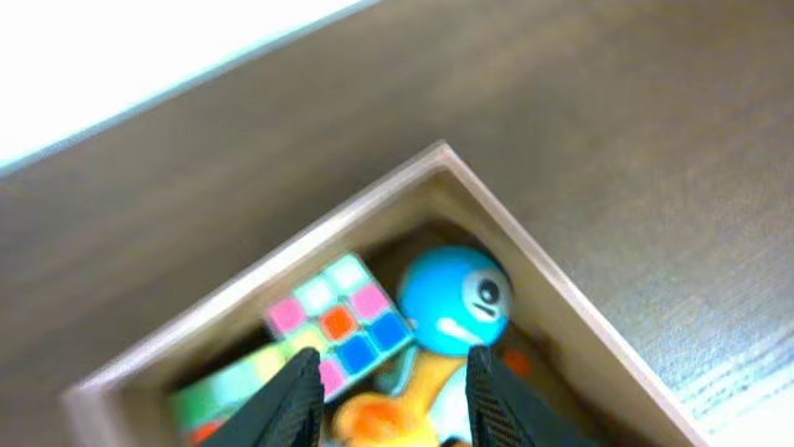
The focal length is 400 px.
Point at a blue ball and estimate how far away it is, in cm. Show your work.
Pixel: (455, 293)
Endpoints: (410, 322), (504, 275)
Size in the image = sqrt((504 - 410)^2 + (322 - 275)^2) = 105 px
Actual size: about 5.4 cm
Depth = focal length * actual size / size in the image = 400 * 5.4 / 105 = 20.6 cm
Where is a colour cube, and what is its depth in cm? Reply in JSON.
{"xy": [338, 317], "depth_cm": 20.8}
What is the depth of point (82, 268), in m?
0.28
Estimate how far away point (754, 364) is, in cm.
24.8
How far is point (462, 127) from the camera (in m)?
0.32
